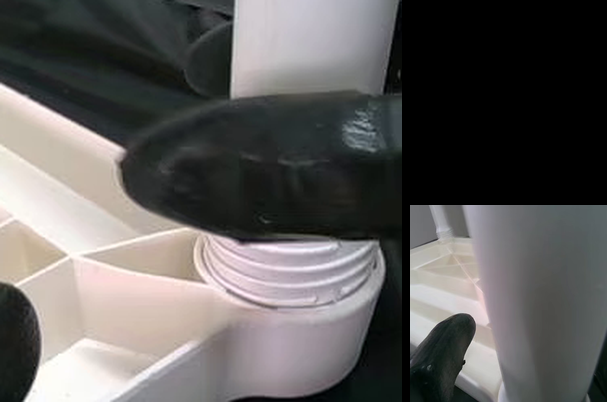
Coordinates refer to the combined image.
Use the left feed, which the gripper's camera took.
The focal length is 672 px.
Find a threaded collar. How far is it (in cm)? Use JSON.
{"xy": [291, 265], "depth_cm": 16.1}
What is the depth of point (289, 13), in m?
0.124
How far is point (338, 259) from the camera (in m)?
0.163
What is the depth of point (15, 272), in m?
0.205
